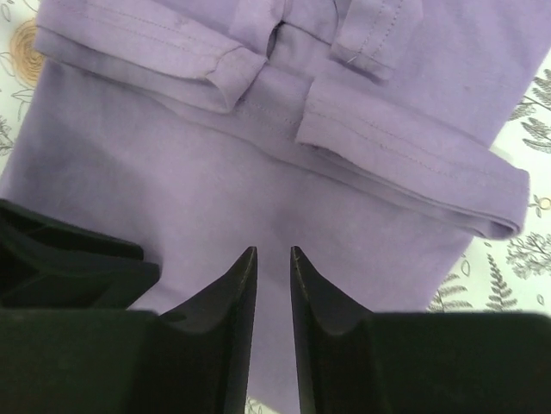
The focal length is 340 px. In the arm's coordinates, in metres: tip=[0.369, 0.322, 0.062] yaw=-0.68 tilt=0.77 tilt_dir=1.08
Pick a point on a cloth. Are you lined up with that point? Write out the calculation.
Cloth: at (389, 185)
Going straight down, the gripper lands at: (285, 238)
Error right in the picture: about 0.052 m
Error up in the picture: about 0.030 m
Picture right, in the arm's axes = (cos(yaw), sin(yaw)) = (cos(-0.68), sin(-0.68)) = (0.778, -0.629)
Picture up, in the arm's axes = (-sin(yaw), cos(yaw)) = (0.629, 0.778)
Move = error right * picture right + error up * picture up = 0.052 * (0.778, -0.629) + 0.030 * (0.629, 0.778) = (0.059, -0.009) m
Target = tip + move = (0.369, 0.322) + (0.059, -0.009) = (0.428, 0.313) m
Distance to move = sqrt(0.059^2 + (-0.009)^2) = 0.060 m
Lined up (within 0.02 m)? 0.060 >= 0.02, so no
